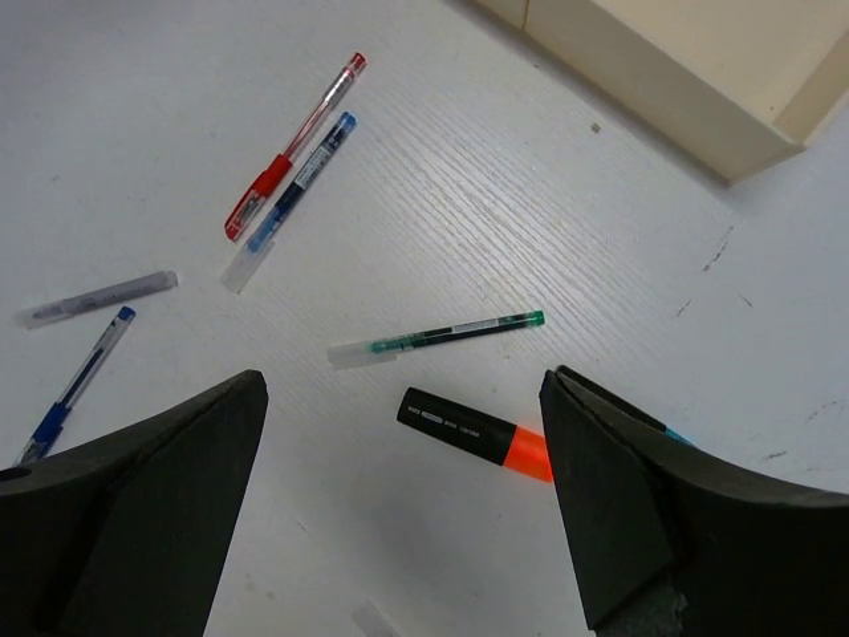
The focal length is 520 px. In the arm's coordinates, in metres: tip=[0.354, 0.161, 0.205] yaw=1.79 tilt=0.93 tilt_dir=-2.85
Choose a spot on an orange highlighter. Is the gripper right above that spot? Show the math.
Orange highlighter: pixel (475, 431)
Spot straight below the gripper: (443, 363)
Error right in the picture: about 0.021 m
Error up in the picture: about -0.043 m
Picture right, in the arm's axes = (cos(yaw), sin(yaw)) = (cos(1.79), sin(1.79)) = (-0.217, 0.976)
Picture up, in the arm's axes = (-sin(yaw), cos(yaw)) = (-0.976, -0.217)
Move = error right * picture right + error up * picture up = 0.021 * (-0.217, 0.976) + (-0.043) * (-0.976, -0.217) = (0.037, 0.030) m
Target = tip + move = (0.354, 0.161) + (0.037, 0.030) = (0.391, 0.191) m
Length of the move = sqrt(0.037^2 + 0.030^2) = 0.048 m
Lined up (within 0.02 m)? 0.048 >= 0.02, so no
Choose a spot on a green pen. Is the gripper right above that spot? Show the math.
Green pen: pixel (381, 351)
Spot straight below the gripper: (443, 363)
Error right in the picture: about -0.040 m
Error up in the picture: about 0.007 m
Picture right, in the arm's axes = (cos(yaw), sin(yaw)) = (cos(1.79), sin(1.79)) = (-0.217, 0.976)
Picture up, in the arm's axes = (-sin(yaw), cos(yaw)) = (-0.976, -0.217)
Move = error right * picture right + error up * picture up = -0.040 * (-0.217, 0.976) + 0.007 * (-0.976, -0.217) = (0.002, -0.041) m
Target = tip + move = (0.354, 0.161) + (0.002, -0.041) = (0.356, 0.120) m
Length of the move = sqrt(0.002^2 + (-0.041)^2) = 0.041 m
Lined up (within 0.02 m)? 0.041 >= 0.02, so no
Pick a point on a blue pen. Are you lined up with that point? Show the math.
Blue pen: pixel (260, 244)
Spot straight below the gripper: (443, 363)
Error right in the picture: about -0.123 m
Error up in the picture: about 0.078 m
Picture right, in the arm's axes = (cos(yaw), sin(yaw)) = (cos(1.79), sin(1.79)) = (-0.217, 0.976)
Picture up, in the arm's axes = (-sin(yaw), cos(yaw)) = (-0.976, -0.217)
Move = error right * picture right + error up * picture up = -0.123 * (-0.217, 0.976) + 0.078 * (-0.976, -0.217) = (-0.049, -0.137) m
Target = tip + move = (0.354, 0.161) + (-0.049, -0.137) = (0.305, 0.024) m
Length of the move = sqrt((-0.049)^2 + (-0.137)^2) = 0.145 m
Lined up (within 0.02 m)? 0.145 >= 0.02, so no
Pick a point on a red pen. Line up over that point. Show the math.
Red pen: pixel (272, 175)
Spot straight below the gripper: (443, 363)
Error right in the picture: about -0.115 m
Error up in the picture: about 0.124 m
Picture right, in the arm's axes = (cos(yaw), sin(yaw)) = (cos(1.79), sin(1.79)) = (-0.217, 0.976)
Picture up, in the arm's axes = (-sin(yaw), cos(yaw)) = (-0.976, -0.217)
Move = error right * picture right + error up * picture up = -0.115 * (-0.217, 0.976) + 0.124 * (-0.976, -0.217) = (-0.096, -0.139) m
Target = tip + move = (0.354, 0.161) + (-0.096, -0.139) = (0.258, 0.022) m
Length of the move = sqrt((-0.096)^2 + (-0.139)^2) = 0.169 m
Lined up already (within 0.02 m)? 0.169 >= 0.02, so no
